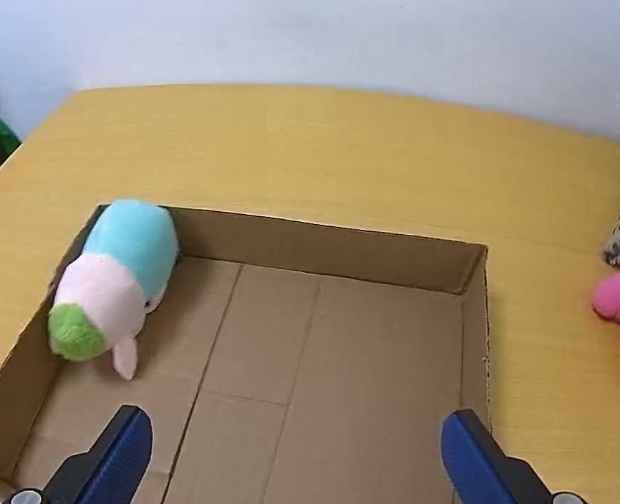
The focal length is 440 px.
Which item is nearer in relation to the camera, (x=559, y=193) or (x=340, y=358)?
(x=340, y=358)

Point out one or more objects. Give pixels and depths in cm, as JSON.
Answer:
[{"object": "box", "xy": [386, 391], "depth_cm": 41.2}]

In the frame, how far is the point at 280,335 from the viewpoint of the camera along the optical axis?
45.6 cm

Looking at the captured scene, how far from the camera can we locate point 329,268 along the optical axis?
50.7cm

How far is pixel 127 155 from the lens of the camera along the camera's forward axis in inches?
28.12

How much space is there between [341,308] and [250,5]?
2.091 ft

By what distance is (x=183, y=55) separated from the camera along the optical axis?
2.824ft

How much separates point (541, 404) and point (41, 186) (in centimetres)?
81.8

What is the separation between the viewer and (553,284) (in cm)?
51.6

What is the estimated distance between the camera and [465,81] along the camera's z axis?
32.10 inches

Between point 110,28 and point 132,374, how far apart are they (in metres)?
0.79

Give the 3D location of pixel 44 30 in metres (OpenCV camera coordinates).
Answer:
(-0.623, -0.549, 0.815)

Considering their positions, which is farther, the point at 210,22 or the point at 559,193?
the point at 210,22

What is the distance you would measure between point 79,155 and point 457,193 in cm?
66.1

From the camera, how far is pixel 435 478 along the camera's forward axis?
1.149 ft

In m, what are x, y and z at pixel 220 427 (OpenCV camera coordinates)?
(-0.084, 0.164, 0.385)

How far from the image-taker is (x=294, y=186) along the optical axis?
641 millimetres

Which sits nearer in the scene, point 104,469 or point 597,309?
point 104,469
